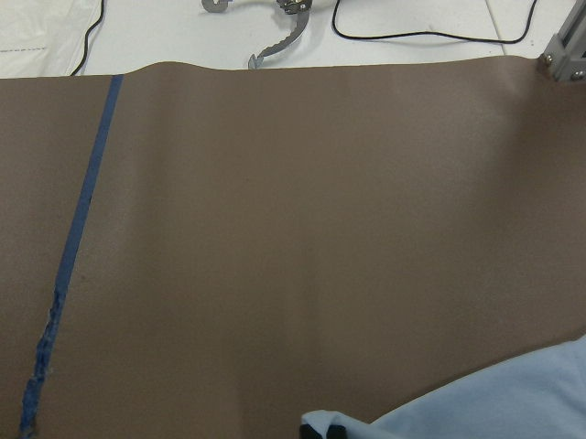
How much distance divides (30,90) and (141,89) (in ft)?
0.331

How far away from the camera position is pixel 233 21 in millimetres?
563

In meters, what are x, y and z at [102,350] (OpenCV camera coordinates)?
(-0.118, 0.079, 0.261)

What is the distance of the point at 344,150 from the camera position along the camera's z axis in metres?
0.326

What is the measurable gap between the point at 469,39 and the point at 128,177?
1.458ft

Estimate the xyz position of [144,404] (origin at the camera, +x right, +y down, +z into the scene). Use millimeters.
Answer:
(-86, 105, 245)

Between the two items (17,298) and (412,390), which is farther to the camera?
(17,298)

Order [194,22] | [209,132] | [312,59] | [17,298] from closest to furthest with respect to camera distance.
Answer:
[17,298] < [209,132] < [312,59] < [194,22]

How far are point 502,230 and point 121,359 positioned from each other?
260 millimetres

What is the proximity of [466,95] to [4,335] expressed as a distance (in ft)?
1.236

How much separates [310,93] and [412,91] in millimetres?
84

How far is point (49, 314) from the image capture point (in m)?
0.274

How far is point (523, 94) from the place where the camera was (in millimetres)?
344

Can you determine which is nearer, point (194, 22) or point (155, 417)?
point (155, 417)

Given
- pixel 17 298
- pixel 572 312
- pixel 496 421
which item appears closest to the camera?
pixel 496 421

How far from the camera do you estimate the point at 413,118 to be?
0.338m

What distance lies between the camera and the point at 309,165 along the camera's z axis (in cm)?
32.1

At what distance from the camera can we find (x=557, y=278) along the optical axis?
10.65 inches

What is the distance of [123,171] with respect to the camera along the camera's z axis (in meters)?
0.325

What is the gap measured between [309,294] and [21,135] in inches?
10.69

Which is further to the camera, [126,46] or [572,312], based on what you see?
[126,46]

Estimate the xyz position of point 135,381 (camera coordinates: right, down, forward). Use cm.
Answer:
(-9.4, 9.5, 25.2)

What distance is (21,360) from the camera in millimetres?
260
